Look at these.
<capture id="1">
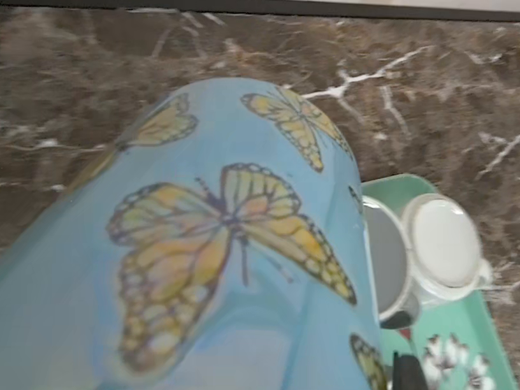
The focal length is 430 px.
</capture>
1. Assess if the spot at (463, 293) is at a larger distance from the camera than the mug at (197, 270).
Yep
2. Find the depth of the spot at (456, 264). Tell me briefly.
12.8in, roughly.
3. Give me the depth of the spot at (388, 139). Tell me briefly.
Approximately 17.8in.
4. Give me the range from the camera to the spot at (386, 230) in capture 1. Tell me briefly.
Maybe 10.9in.
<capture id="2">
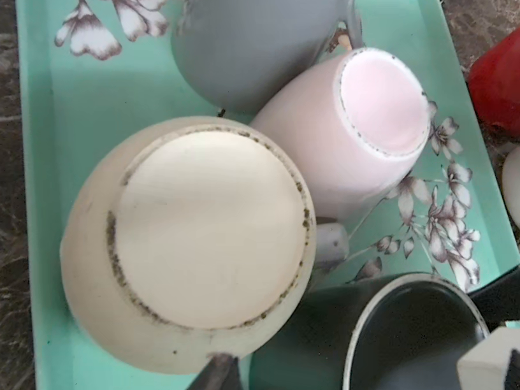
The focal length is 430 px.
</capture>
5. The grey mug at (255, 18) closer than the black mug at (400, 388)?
Nope
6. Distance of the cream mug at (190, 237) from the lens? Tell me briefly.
6.0in.
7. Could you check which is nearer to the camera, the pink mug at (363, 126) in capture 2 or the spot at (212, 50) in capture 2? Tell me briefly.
The pink mug at (363, 126) in capture 2 is closest.
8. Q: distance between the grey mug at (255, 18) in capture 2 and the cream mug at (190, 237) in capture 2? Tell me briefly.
The distance is about 4.2in.
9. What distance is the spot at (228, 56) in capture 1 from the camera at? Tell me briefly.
Estimated at 16.8in.
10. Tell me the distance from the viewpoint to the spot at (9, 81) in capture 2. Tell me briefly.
Somewhere near 9.6in.
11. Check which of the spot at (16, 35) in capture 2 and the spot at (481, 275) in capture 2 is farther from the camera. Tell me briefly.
Farther: the spot at (481, 275) in capture 2
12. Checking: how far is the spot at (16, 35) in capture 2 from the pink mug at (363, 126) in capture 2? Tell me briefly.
approx 7.3in
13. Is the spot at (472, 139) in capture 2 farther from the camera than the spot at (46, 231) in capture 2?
Yep
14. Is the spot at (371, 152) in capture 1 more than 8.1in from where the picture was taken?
Yep
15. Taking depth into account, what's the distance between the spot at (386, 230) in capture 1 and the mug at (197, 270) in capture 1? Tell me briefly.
Around 9.0in.
